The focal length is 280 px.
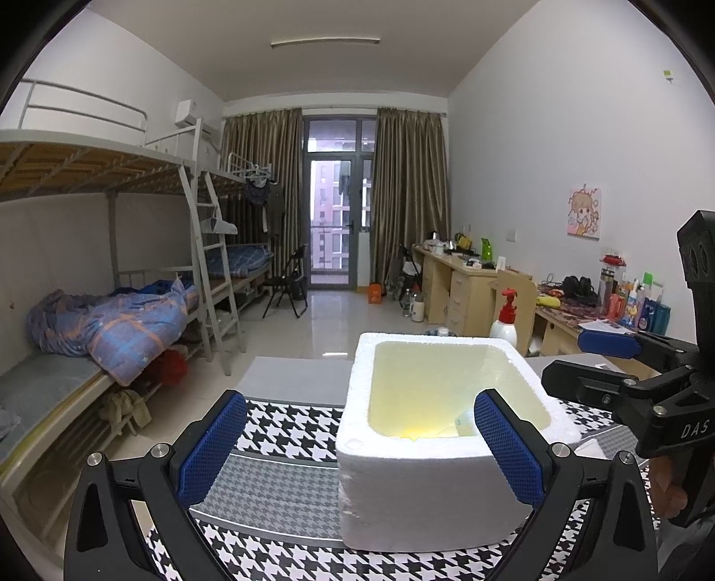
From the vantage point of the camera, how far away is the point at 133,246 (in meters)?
1.892

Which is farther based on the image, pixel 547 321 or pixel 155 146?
pixel 155 146

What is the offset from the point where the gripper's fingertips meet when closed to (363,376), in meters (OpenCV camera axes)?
(0.003, 0.019, 0.091)

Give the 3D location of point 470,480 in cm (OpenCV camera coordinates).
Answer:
(7.1, 11.0, 14.4)

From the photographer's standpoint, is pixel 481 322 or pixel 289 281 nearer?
pixel 481 322

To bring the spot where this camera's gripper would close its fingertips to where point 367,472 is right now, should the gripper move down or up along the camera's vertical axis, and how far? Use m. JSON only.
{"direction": "down", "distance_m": 0.062}

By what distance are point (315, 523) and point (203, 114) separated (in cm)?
429.7

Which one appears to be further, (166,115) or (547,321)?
(166,115)

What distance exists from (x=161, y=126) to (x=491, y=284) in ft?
11.382

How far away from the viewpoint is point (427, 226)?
12.200 ft

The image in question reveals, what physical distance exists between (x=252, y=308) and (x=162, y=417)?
2046 millimetres

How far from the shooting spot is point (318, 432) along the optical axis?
0.369 meters

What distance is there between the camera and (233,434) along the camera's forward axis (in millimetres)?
92

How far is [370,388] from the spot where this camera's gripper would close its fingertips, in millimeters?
80

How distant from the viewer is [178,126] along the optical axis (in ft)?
7.072

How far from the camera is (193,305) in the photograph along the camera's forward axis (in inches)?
66.27

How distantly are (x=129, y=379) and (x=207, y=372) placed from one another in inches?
36.12

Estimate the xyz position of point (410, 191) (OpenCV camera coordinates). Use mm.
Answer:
(699, -1662, 3546)

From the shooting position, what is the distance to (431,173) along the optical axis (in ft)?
11.413

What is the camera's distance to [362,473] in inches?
5.73

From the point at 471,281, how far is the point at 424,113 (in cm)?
305.7

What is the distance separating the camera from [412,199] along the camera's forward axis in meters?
3.582

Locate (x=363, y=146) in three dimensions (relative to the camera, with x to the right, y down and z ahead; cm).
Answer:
(5.4, -241.1, 351.6)

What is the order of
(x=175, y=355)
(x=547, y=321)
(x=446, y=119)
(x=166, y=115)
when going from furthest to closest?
(x=446, y=119), (x=166, y=115), (x=175, y=355), (x=547, y=321)

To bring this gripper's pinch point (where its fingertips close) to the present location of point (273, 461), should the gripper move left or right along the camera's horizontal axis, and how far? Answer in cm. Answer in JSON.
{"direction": "left", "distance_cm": 11.1}

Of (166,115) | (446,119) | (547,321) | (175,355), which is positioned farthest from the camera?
(446,119)

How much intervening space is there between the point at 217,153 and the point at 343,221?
2264mm
